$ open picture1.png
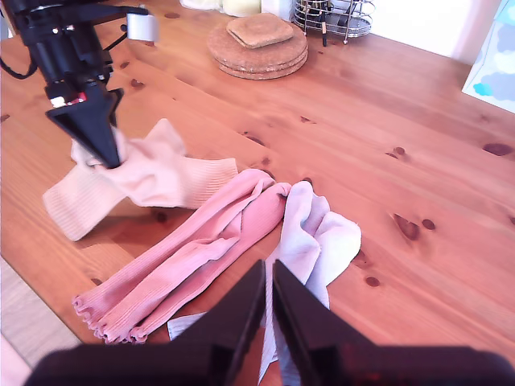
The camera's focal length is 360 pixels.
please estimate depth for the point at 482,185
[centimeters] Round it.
47 cm

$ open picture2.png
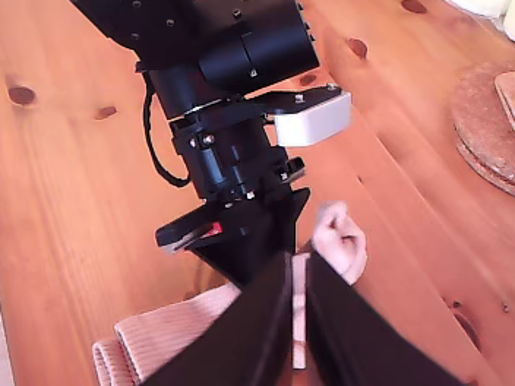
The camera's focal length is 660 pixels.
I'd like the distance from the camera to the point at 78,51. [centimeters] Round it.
71 cm

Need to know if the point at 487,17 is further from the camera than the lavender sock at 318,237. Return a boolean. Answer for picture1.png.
true

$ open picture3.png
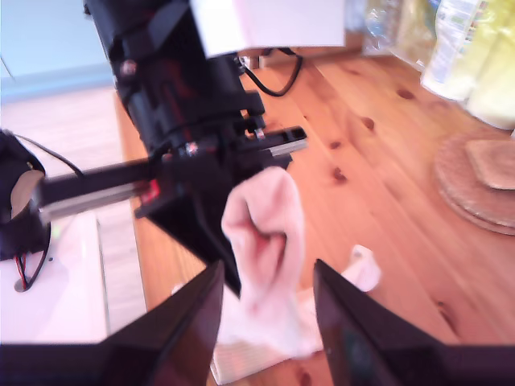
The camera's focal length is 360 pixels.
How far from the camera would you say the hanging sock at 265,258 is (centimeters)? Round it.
18 cm

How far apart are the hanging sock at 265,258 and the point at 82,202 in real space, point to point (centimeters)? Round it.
9 cm

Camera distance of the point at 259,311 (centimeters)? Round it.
19 cm

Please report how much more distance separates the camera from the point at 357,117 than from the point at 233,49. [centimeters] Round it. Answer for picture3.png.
54 cm

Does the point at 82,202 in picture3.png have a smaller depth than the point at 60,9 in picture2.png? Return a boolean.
true

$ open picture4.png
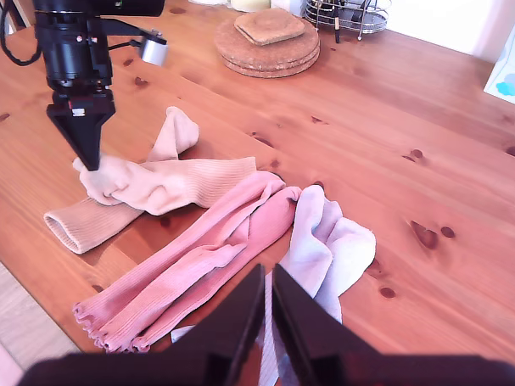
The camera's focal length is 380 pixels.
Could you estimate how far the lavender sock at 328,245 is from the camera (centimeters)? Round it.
37 cm

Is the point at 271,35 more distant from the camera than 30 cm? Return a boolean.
true

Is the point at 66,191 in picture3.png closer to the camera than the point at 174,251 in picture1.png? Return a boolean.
true

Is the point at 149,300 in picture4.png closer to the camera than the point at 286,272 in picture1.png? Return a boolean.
false

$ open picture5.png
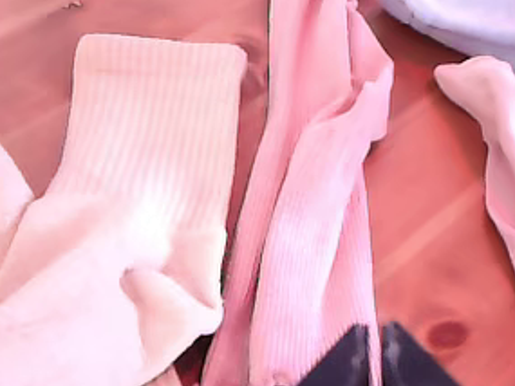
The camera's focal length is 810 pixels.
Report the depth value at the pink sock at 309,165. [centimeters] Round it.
31 cm

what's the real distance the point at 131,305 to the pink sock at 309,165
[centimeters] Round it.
9 cm

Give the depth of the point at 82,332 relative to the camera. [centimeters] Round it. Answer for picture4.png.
35 cm

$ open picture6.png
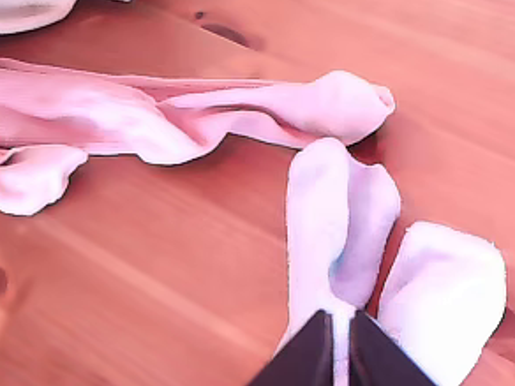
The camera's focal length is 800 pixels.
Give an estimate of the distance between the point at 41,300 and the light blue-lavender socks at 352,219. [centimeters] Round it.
15 cm

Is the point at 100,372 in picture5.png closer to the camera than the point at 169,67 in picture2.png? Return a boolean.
true

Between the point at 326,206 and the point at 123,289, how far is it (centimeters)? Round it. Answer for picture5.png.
8 cm

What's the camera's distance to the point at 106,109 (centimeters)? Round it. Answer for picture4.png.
36 cm

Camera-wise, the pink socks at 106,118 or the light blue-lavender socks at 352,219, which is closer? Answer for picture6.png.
the light blue-lavender socks

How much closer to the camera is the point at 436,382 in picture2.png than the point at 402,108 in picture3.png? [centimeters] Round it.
61 cm

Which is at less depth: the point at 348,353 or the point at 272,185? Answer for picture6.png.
the point at 348,353

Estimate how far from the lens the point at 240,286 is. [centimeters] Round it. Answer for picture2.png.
47 cm

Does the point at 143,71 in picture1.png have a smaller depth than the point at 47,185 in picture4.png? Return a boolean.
false

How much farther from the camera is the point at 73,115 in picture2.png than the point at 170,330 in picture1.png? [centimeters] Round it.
31 cm

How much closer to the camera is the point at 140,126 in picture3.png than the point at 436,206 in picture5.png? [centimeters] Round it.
15 cm

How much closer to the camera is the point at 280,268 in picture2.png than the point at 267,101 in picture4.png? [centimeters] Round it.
47 cm

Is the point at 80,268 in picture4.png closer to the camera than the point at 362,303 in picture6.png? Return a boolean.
false

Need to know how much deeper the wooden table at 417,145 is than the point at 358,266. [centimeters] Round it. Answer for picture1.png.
13 cm

